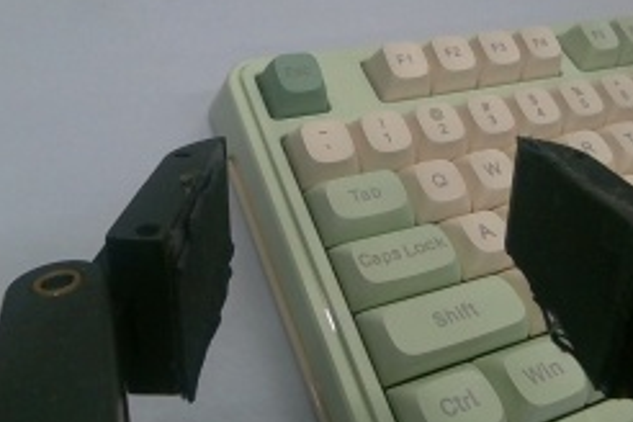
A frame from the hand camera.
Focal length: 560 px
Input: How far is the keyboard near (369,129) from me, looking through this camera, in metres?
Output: 0.163
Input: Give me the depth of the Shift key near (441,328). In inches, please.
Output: 5.1
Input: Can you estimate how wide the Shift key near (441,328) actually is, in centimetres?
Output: 1.7
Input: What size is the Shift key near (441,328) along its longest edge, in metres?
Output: 0.040
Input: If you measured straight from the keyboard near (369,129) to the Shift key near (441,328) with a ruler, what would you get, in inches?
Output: 2.4
